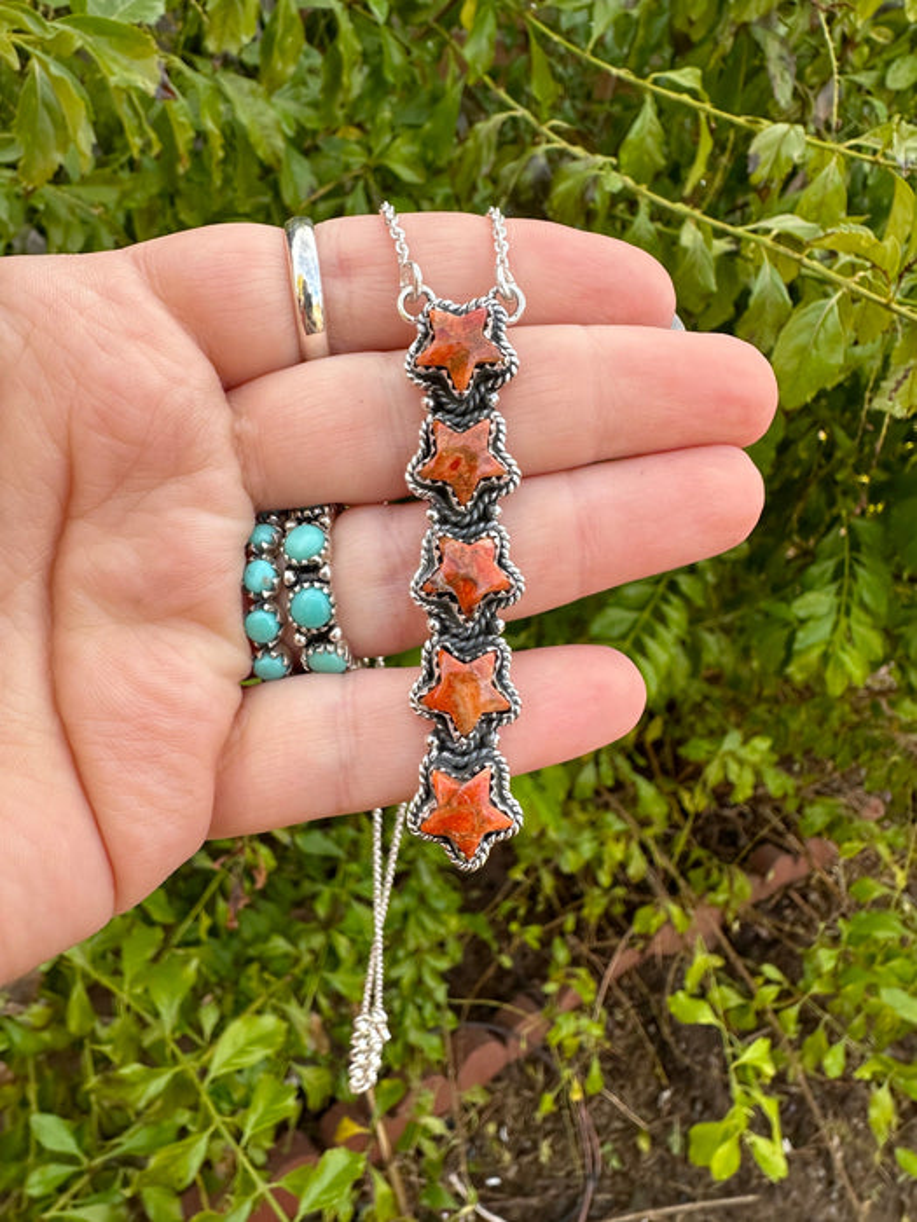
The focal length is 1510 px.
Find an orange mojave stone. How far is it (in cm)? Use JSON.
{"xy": [463, 810], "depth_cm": 21.1}
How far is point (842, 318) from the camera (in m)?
0.211
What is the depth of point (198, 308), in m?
0.217
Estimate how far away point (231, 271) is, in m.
0.215
